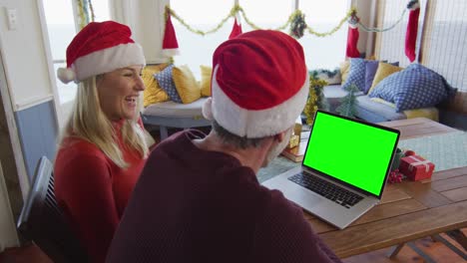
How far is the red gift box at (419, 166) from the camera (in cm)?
136.3
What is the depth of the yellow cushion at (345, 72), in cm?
481.2
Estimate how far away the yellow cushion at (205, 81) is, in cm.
405.7
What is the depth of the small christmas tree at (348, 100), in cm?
283.8
